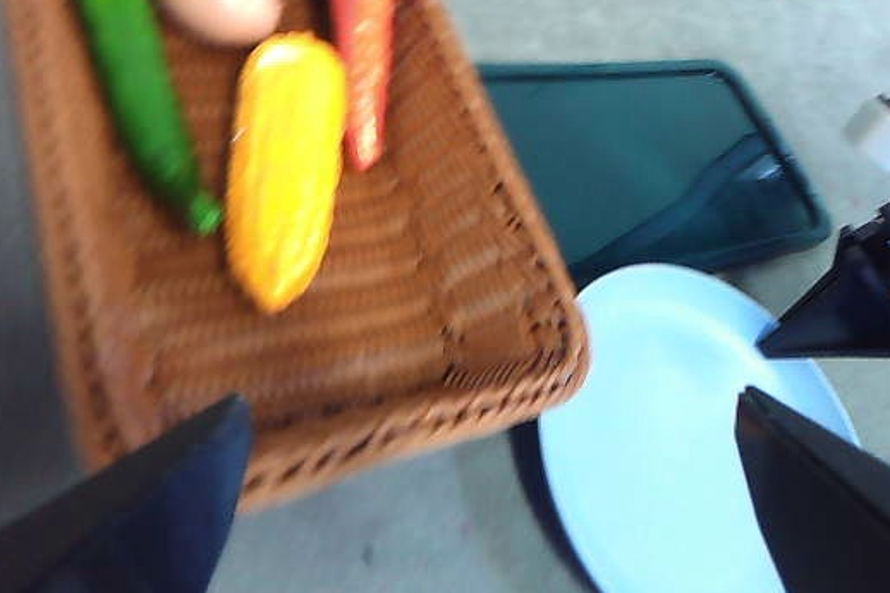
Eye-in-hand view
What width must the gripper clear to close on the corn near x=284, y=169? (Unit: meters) 0.047
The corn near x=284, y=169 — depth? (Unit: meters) 0.326
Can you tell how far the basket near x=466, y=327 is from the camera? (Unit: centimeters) 36.5
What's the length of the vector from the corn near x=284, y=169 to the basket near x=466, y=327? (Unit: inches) 4.4
